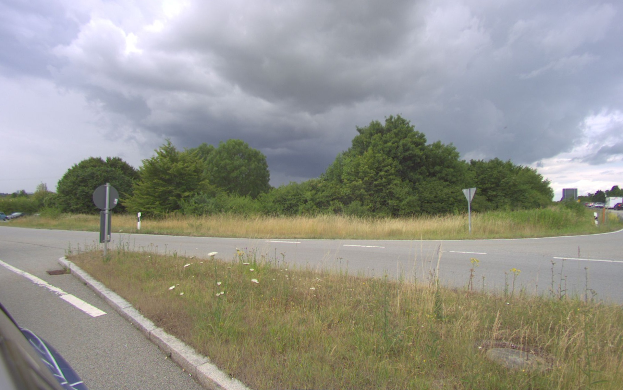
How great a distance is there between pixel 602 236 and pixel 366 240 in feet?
36.8

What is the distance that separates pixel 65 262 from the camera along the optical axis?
710 cm

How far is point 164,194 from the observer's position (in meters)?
26.6

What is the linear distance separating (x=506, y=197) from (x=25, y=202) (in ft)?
292

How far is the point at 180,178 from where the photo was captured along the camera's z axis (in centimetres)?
2647

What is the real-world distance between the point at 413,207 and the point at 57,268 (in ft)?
80.0

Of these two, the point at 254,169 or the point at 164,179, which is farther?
the point at 254,169

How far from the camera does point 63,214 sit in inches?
1454

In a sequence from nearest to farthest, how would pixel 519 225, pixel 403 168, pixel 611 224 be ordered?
1. pixel 519 225
2. pixel 611 224
3. pixel 403 168

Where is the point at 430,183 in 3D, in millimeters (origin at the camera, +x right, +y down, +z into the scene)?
(11164, -919, 29315)

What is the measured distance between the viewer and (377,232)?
53.5ft

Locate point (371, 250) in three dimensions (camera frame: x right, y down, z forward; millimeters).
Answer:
(2036, 1730, 10222)

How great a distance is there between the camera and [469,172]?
33.6 metres

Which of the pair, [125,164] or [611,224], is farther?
[125,164]

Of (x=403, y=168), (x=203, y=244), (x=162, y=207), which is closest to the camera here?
(x=203, y=244)

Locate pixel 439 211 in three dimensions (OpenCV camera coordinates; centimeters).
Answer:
(1125, 146, 2752)

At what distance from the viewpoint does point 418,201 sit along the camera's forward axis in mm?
27590

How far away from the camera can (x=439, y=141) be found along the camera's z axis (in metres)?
31.9

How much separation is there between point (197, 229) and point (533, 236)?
17044 millimetres

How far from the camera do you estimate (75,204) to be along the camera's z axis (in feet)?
119

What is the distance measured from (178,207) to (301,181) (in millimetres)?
10607

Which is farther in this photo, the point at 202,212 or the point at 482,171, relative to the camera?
the point at 482,171

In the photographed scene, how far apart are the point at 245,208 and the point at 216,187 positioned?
7.38 meters
